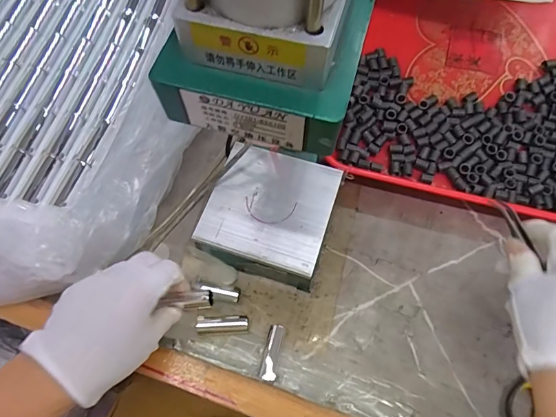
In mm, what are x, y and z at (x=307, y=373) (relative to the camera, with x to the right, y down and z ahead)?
(27, 157, 377)

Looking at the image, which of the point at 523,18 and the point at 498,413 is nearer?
the point at 498,413

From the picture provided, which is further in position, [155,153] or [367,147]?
[367,147]

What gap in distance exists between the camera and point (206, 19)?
0.575 feet

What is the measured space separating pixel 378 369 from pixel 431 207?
0.188 metres

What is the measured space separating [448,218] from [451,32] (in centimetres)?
23.6

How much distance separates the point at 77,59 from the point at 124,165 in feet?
0.484

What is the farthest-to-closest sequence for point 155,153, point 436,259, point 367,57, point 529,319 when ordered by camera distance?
point 367,57 > point 436,259 > point 155,153 > point 529,319

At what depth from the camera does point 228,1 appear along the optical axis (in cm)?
16.9

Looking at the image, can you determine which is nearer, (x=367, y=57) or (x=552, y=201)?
(x=552, y=201)

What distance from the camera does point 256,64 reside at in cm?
18.8

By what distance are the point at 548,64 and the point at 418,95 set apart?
0.154 m

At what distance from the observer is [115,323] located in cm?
29.8

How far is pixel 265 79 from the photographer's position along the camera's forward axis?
194 mm

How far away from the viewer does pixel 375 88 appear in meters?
0.483

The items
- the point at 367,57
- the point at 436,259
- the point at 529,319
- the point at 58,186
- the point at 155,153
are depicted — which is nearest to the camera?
the point at 529,319

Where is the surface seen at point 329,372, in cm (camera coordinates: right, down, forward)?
(4.9, 15.5, 37.8)

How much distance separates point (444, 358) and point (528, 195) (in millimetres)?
200

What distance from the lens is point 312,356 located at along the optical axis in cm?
38.4

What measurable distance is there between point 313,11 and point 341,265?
300 mm

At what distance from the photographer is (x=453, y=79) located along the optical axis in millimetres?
486

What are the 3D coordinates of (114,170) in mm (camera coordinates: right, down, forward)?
(-145, -33, 348)

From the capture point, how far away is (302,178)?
1.353 feet
